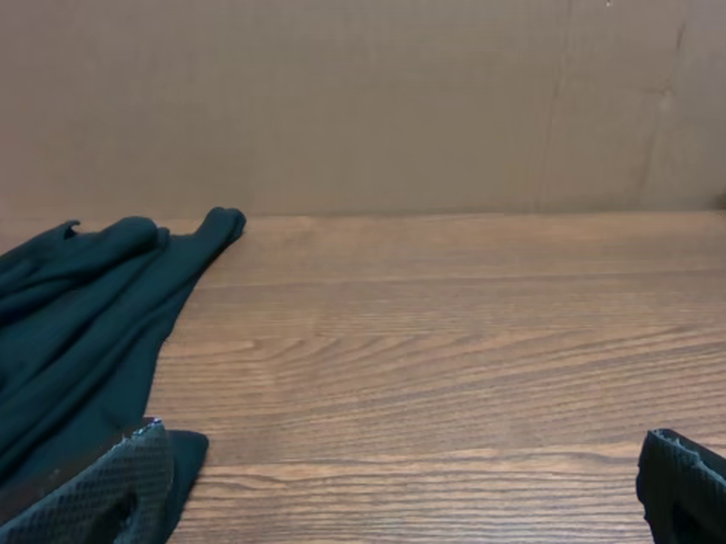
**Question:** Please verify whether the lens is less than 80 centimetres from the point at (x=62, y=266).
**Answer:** yes

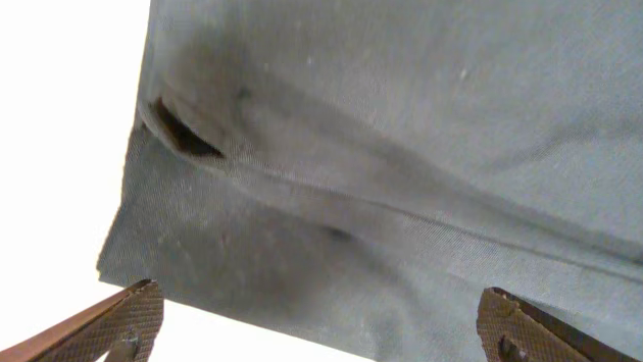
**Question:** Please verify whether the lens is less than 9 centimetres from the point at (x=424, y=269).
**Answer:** no

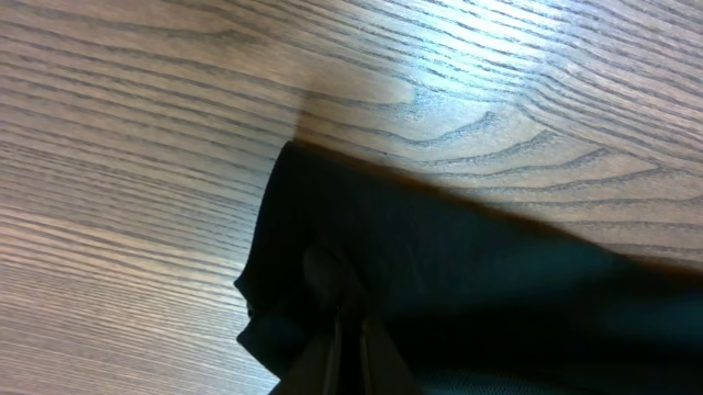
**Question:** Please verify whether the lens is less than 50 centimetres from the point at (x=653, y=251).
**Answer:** yes

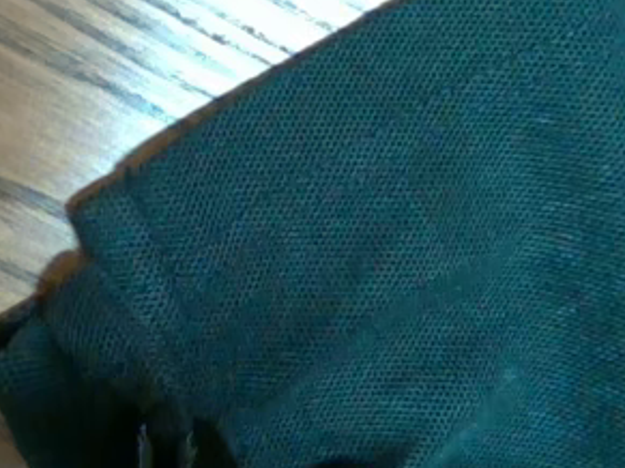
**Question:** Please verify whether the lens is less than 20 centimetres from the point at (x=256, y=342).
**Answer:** yes

